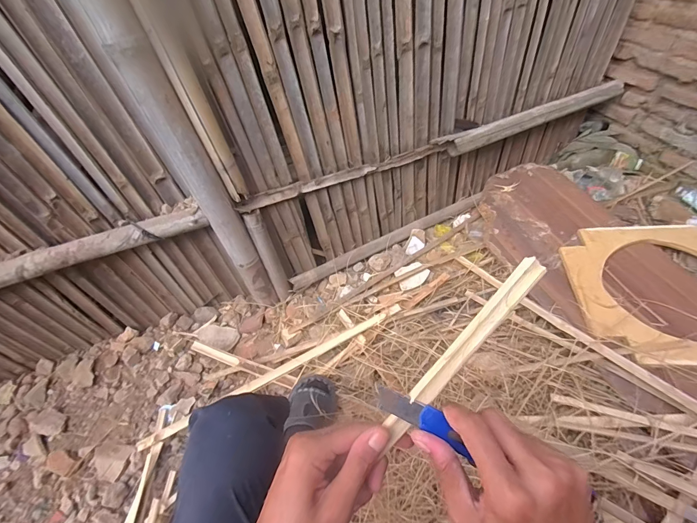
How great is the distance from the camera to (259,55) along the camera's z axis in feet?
2.424

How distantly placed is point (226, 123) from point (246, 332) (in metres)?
0.610

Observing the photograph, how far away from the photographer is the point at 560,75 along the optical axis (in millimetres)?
1138

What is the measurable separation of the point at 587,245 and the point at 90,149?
4.415 feet

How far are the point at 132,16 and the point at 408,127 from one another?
0.688 meters

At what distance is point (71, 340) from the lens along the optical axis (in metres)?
1.010

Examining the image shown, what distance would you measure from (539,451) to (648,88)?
1.541 m

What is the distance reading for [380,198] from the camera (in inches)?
44.73

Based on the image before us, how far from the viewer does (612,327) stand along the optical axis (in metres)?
0.891

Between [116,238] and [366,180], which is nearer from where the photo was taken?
[116,238]

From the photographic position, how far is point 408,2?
2.625 feet

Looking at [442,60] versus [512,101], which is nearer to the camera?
[442,60]

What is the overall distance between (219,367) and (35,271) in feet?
1.646

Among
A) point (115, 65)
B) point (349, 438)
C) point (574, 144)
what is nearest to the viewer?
point (349, 438)

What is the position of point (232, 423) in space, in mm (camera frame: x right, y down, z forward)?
(-137, 191, 410)

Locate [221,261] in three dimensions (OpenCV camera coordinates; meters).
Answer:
(-0.384, -0.001, 1.044)

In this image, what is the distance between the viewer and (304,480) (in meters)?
0.258

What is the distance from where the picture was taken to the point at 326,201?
1050mm

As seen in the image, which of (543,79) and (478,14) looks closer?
(478,14)

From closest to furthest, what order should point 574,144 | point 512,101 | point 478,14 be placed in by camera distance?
1. point 478,14
2. point 512,101
3. point 574,144

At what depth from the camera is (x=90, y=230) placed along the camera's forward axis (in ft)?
2.731

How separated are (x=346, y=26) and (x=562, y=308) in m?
0.913

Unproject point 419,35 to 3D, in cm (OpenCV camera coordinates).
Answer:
(17.6, -55.7, 85.6)
